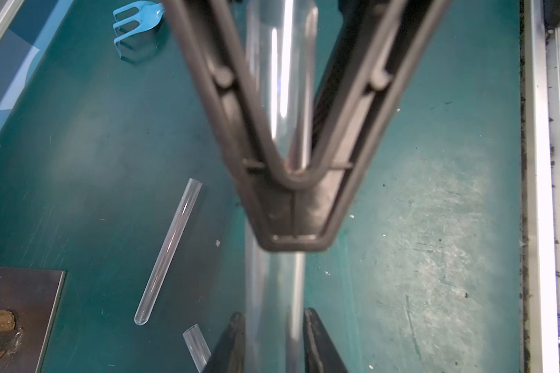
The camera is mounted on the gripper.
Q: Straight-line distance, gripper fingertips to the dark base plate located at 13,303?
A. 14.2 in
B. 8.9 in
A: A. 14.2 in
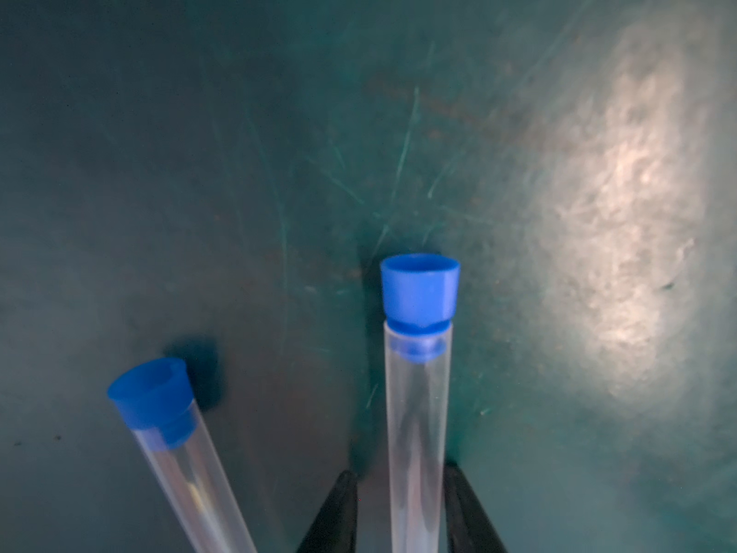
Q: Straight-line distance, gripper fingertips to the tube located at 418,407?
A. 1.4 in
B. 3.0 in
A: A. 1.4 in
